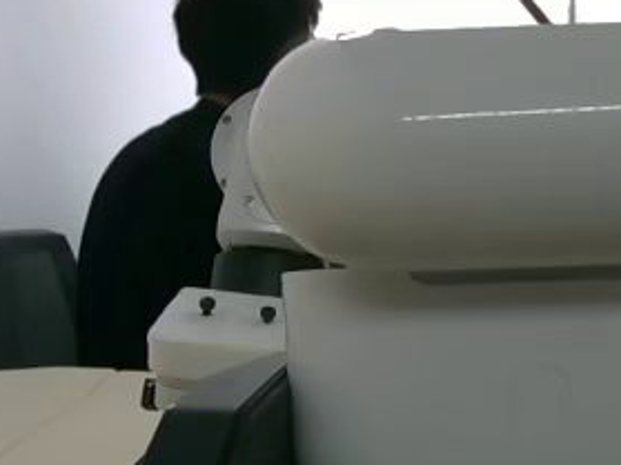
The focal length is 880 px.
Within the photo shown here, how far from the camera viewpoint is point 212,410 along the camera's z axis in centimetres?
8.1

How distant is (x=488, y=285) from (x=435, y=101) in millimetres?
18

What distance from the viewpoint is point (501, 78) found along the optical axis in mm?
75

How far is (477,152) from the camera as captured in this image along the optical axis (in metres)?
0.075

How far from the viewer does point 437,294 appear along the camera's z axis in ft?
0.273

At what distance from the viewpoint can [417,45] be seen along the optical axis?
0.079m

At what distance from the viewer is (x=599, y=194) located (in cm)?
7.3

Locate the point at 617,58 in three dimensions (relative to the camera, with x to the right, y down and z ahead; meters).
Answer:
(0.026, -0.015, 0.073)

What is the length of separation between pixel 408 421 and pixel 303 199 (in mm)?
24

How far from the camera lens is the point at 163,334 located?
276 mm

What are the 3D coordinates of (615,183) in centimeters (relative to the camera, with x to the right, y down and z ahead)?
(2.6, -0.4, 7.3)

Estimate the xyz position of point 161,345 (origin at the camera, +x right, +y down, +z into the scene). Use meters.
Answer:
(-0.045, 0.035, 0.275)

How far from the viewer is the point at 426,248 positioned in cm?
7.9

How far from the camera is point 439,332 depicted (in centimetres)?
8.3
